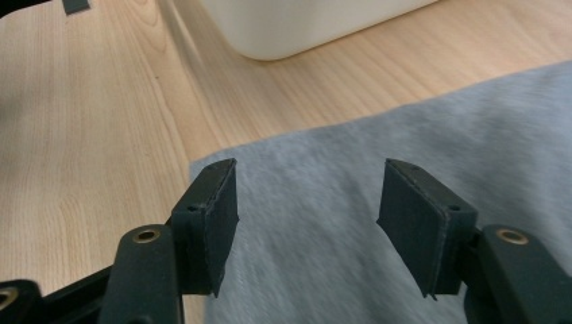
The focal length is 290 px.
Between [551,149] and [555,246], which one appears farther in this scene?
[551,149]

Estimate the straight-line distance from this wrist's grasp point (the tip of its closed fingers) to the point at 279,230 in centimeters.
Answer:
3.1

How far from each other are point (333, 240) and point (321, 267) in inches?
0.49

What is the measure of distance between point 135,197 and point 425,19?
22.6 cm

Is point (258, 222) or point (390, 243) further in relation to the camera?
point (258, 222)

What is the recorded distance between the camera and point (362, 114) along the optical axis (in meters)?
0.168

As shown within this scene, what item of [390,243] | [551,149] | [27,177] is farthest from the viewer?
[27,177]

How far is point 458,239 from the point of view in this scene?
0.067m

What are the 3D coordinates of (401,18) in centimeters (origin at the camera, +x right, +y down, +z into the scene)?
(8.6, -10.6, 21.5)

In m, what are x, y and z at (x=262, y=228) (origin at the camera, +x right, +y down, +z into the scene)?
(-0.010, 0.030, 0.130)

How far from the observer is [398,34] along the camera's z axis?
0.672 ft

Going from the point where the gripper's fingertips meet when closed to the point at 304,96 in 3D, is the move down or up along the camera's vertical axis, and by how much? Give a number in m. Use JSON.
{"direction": "up", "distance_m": 0.046}

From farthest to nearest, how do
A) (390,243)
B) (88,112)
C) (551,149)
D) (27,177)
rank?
(88,112)
(27,177)
(551,149)
(390,243)

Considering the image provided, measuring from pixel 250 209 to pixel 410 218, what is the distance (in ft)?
0.245

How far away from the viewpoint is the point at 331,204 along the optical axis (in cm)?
13.3

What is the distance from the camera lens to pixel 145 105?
0.188m

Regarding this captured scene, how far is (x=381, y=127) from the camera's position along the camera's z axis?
0.506ft

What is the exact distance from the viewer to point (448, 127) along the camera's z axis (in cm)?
14.6

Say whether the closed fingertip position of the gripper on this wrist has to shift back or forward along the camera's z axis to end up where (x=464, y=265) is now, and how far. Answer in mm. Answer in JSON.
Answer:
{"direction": "back", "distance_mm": 46}

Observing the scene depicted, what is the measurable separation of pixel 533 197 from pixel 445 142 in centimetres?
4.5

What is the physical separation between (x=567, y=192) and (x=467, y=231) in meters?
0.086

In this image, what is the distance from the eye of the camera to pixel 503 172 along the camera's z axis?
11.1 cm

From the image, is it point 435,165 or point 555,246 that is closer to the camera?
point 555,246

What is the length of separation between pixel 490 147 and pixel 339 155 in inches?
2.72

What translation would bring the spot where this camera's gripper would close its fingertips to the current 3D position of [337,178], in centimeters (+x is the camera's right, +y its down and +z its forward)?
(1.6, 0.2, 2.8)

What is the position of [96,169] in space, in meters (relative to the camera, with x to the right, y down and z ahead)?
(-0.106, 0.004, 0.163)

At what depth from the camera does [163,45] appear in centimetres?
22.4
